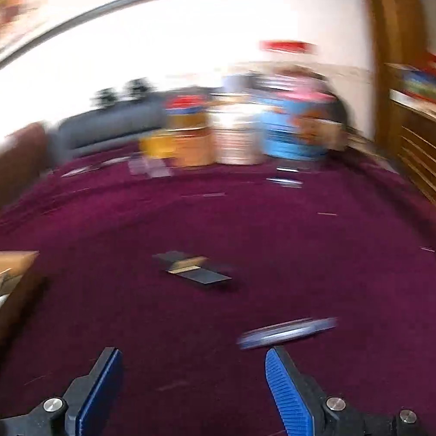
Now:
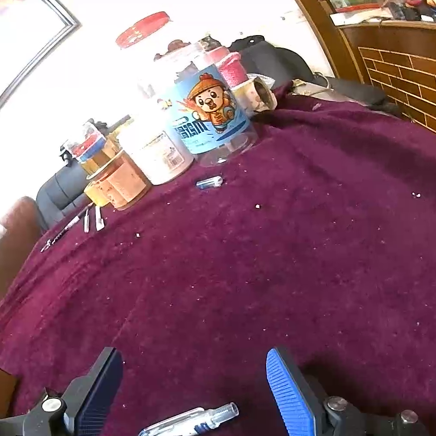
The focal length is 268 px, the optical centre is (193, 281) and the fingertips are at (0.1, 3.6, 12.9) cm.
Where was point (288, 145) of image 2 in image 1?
[350, 184]
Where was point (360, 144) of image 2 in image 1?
[400, 206]
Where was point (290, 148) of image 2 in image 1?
[351, 187]
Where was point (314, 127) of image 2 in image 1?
[371, 180]
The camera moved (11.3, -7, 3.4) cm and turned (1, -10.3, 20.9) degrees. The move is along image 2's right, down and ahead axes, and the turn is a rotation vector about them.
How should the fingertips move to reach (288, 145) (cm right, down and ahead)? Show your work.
Match in image 1: (350, 184)
Lens distortion: too large to triangulate
Depth by eye: about 25.6 cm
Right of the camera: about 10.6 cm
Down from the camera: about -15.1 cm
From the fingertips = (right, down, depth) - fingertips = (10.6, -15.1, 25.6) - (0.1, 3.6, 12.9) = (10.5, -18.7, 12.7) cm
If I closed now, would that point be between the fingertips? no
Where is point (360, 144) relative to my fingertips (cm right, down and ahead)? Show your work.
Match in image 1: (400, 206)
Lens distortion: too large to triangulate
Depth by eye: about 18.4 cm
Right of the camera: about 15.2 cm
Down from the camera: about -12.5 cm
From the fingertips = (right, down, depth) - fingertips = (15.2, -12.5, 18.4) - (0.1, 3.6, 12.9) = (15.1, -16.1, 5.5) cm
If I closed now, would that point be between the fingertips? no
